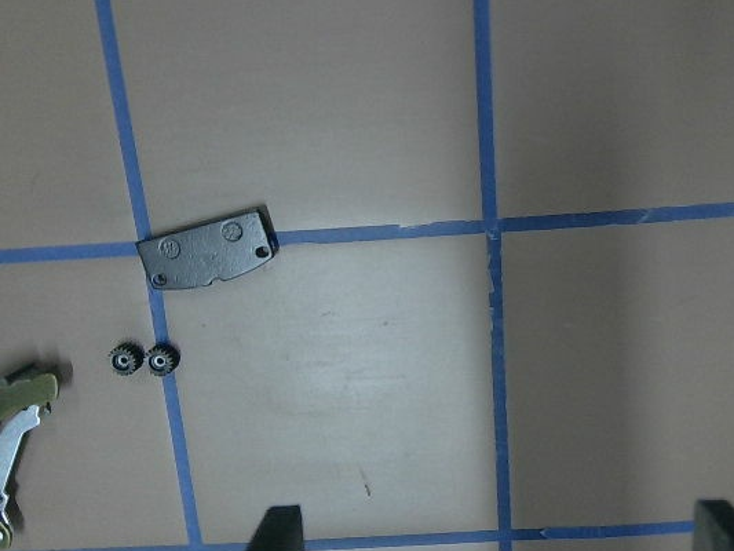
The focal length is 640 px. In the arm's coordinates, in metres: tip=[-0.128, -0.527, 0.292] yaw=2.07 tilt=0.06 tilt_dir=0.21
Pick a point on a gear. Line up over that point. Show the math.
Gear: at (127, 358)
Spot straight below the gripper: (471, 297)
Gap right in the image ≈ -0.246 m
Gap up in the image ≈ -0.038 m
Image right, in the arm's axes = (cos(yaw), sin(yaw)) = (cos(2.07), sin(2.07)) = (-0.479, 0.878)
Image up, in the arm's axes = (-sin(yaw), cos(yaw)) = (-0.878, -0.479)
Move = gap right * image right + gap up * image up = -0.246 * (-0.479, 0.878) + (-0.038) * (-0.878, -0.479) = (0.151, -0.198) m
New position = tip + move = (-0.128, -0.527) + (0.151, -0.198) = (0.023, -0.725) m
Length of the move = sqrt(0.151^2 + (-0.198)^2) = 0.249 m
Lined up to begin with (within 0.02 m)? 0.249 >= 0.02, so no
